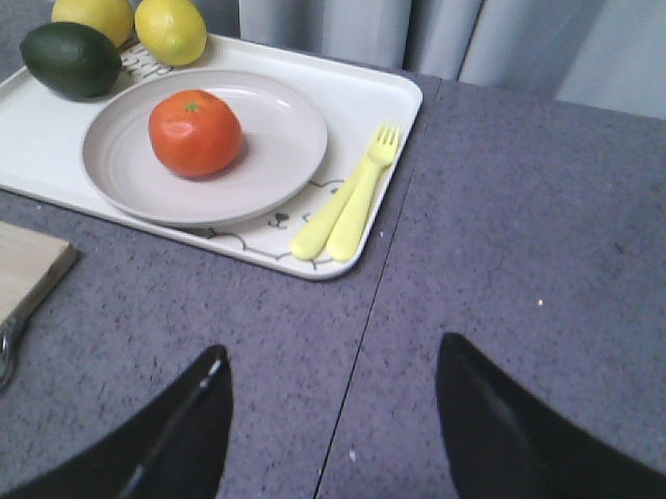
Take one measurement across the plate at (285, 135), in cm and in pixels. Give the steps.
Actual size ≈ 19.8 cm
Opposite edges: (82, 148), (326, 148)
Size in pixels = 326 - 82 = 244 px
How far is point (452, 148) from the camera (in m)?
0.464
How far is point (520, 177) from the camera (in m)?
0.439
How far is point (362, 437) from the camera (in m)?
0.288
